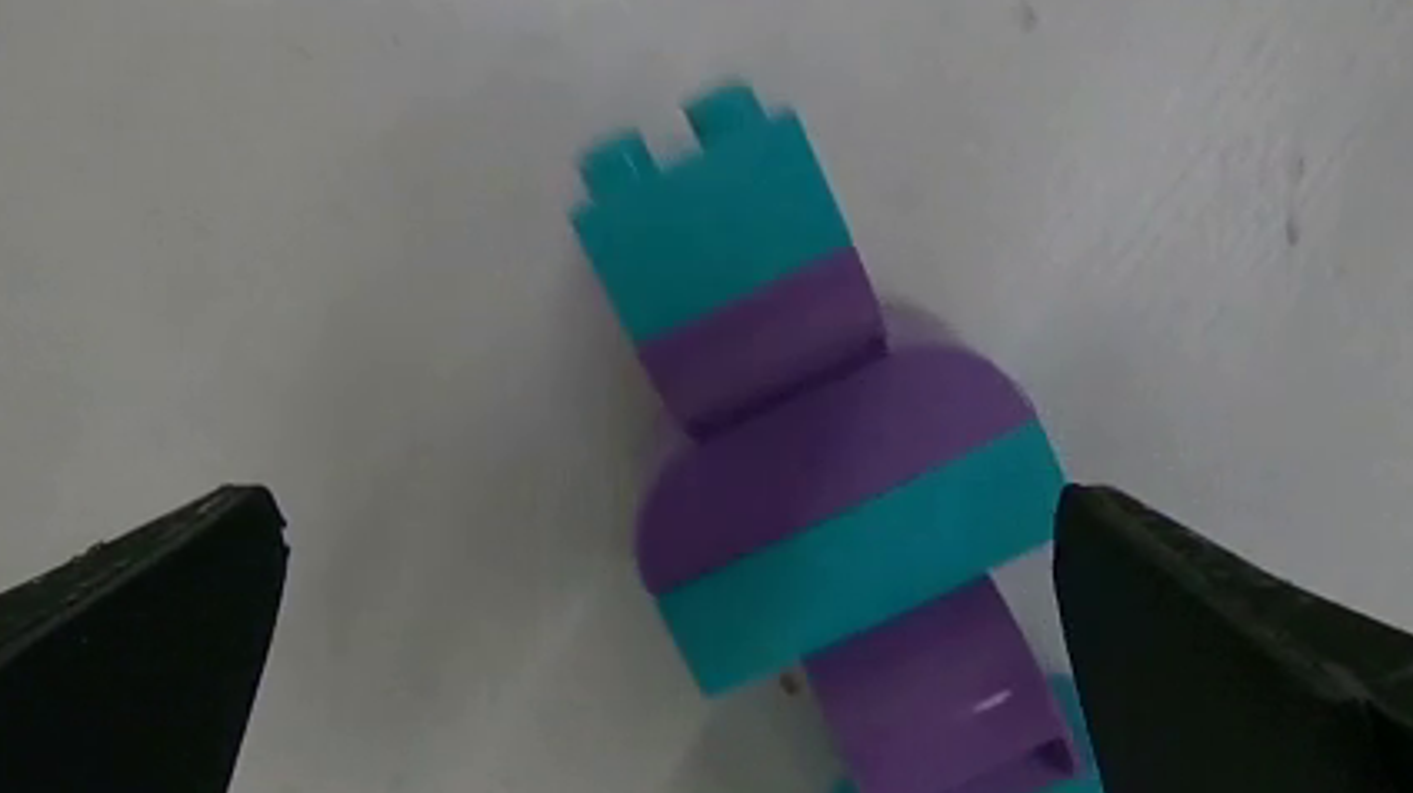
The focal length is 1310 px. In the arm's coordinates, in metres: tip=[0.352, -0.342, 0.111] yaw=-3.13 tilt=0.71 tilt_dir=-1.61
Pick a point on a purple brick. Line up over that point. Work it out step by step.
Purple brick: at (941, 711)
Where the gripper would land: (657, 376)
Offset right in the picture ≈ 0.041 m
Offset up in the picture ≈ -0.043 m
Picture right, in the arm's axes = (cos(yaw), sin(yaw)) = (cos(-3.13), sin(-3.13)) = (-1.000, -0.012)
Picture up, in the arm's axes = (-sin(yaw), cos(yaw)) = (0.012, -1.000)
Move = offset right × picture right + offset up × picture up = 0.041 × (-1.000, -0.012) + (-0.043) × (0.012, -1.000) = (-0.042, 0.043) m
Goal = tip + move = (0.352, -0.342) + (-0.042, 0.043) = (0.310, -0.299) m
Length of the move = √((-0.042)² + 0.043²) = 0.060 m
Lined up before the move (within 0.02 m)? 0.060 ≥ 0.02, so no
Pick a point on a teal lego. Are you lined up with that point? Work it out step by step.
Teal lego: at (688, 234)
Where the gripper would land: (657, 376)
Offset right in the picture ≈ 0.004 m
Offset up in the picture ≈ 0.029 m
Picture right, in the arm's axes = (cos(yaw), sin(yaw)) = (cos(-3.13), sin(-3.13)) = (-1.000, -0.012)
Picture up, in the arm's axes = (-sin(yaw), cos(yaw)) = (0.012, -1.000)
Move = offset right × picture right + offset up × picture up = 0.004 × (-1.000, -0.012) + 0.029 × (0.012, -1.000) = (-0.004, -0.029) m
Goal = tip + move = (0.352, -0.342) + (-0.004, -0.029) = (0.348, -0.371) m
Length of the move = √((-0.004)² + (-0.029)²) = 0.029 m
Lined up (within 0.02 m)? 0.029 ≥ 0.02, so no
